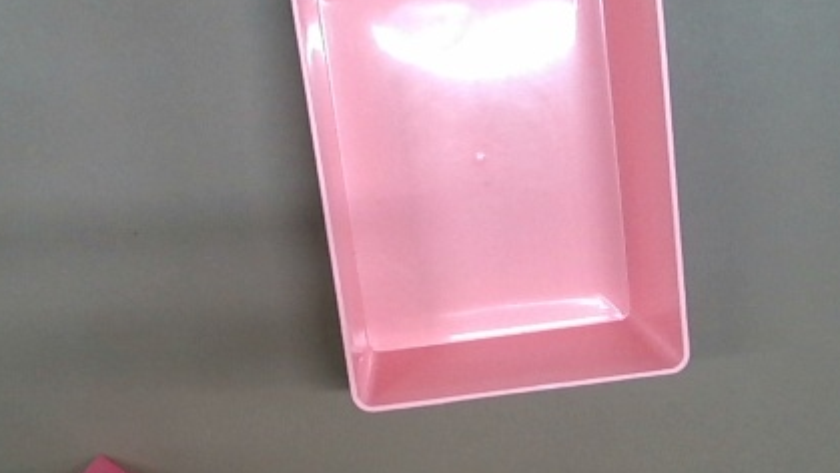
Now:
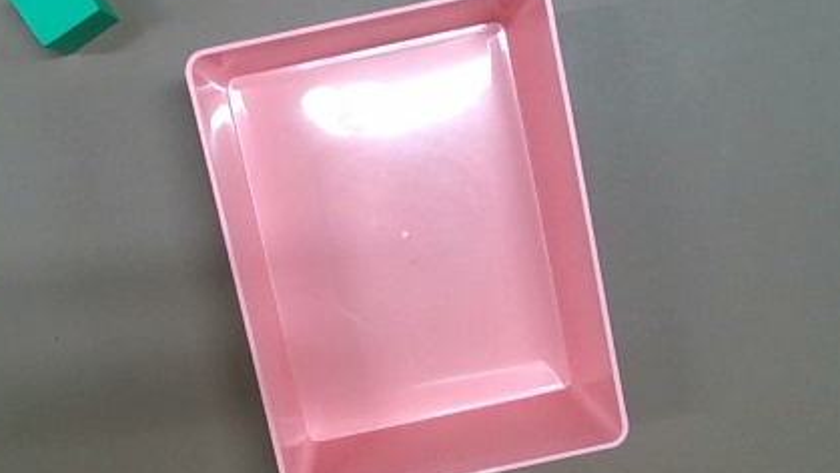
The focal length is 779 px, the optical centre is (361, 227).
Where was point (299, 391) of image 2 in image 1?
[366, 302]
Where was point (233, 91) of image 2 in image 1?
[324, 1]
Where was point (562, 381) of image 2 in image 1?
[622, 312]
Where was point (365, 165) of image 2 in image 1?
[448, 84]
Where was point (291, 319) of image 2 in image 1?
[363, 231]
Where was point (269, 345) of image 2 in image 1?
[344, 252]
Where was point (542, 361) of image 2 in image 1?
[604, 292]
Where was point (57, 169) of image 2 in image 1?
[147, 68]
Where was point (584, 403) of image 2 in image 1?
[644, 333]
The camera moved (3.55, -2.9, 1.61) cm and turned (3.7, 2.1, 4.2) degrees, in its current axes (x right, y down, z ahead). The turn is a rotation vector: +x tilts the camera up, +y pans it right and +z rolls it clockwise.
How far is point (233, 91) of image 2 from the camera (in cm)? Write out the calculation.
Same point in image 1: (324, 1)
Lens distortion: small
With the camera's turn undone = (324, 1) rotated by (-3.7, -2.1, -4.2) degrees = (282, 58)
Disparity in x = 282 - 233 = 49 px
Pixels from centre = 282 - 361 = -79 px
Depth = (focal length * move right - pixels from centre * move ahead) / disparity = (779 * 3.55 - (-79) * 1.61) / 49 = (2765.45 - (-127.19)) / 49 = 2892.64 / 49 = 59.0 cm
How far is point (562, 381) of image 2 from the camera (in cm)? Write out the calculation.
Same point in image 1: (622, 312)
Lens distortion: small
With the camera's turn undone = (622, 312) rotated by (-3.7, -2.1, -4.2) degrees = (600, 344)
Disparity in x = 600 - 562 = 38 px
Pixels from centre = 600 - 361 = 239 px
Depth = (focal length * move right - pixels from centre * move ahead) / disparity = (779 * 3.55 - 239 * 1.61) / 38 = (2765.45 - 384.79) / 38 = 2380.66 / 38 = 62.6 cm
